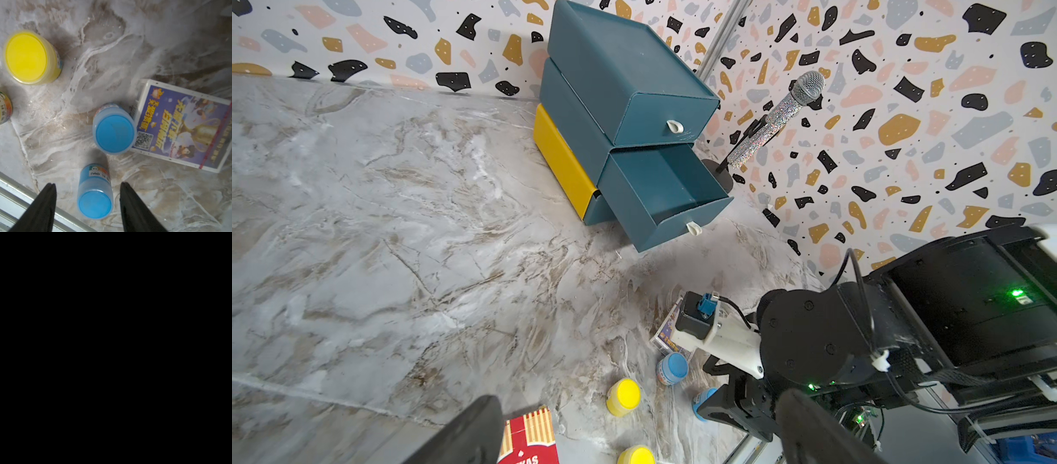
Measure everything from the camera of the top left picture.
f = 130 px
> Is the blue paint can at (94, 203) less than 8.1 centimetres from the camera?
No
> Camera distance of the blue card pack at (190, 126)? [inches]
5.0
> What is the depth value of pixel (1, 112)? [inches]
3.8
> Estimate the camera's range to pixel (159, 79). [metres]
0.130
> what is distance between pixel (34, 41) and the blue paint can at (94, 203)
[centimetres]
12.9
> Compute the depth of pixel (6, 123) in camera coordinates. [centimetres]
11.5
